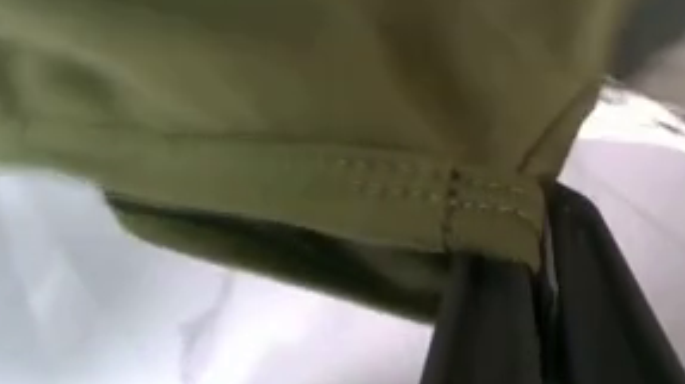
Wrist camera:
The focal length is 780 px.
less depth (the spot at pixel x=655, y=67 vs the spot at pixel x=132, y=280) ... the spot at pixel x=655, y=67
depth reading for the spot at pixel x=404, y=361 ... 75.2 cm
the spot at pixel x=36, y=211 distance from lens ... 60.1 cm
